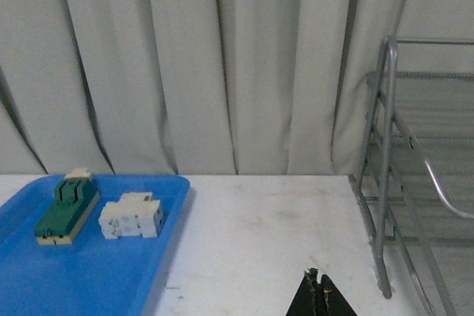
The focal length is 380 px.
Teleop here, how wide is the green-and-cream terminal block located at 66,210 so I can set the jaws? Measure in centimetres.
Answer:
I'd put it at 5 cm.
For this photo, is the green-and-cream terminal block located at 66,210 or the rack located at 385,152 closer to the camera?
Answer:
Should be the rack.
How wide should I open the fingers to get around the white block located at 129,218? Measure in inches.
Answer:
I'd put it at 3 in.
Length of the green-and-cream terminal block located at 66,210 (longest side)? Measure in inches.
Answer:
It comes to about 5 in.
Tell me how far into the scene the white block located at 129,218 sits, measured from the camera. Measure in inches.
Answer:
Somewhere near 20 in.
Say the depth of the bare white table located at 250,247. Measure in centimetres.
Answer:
Estimated at 52 cm.
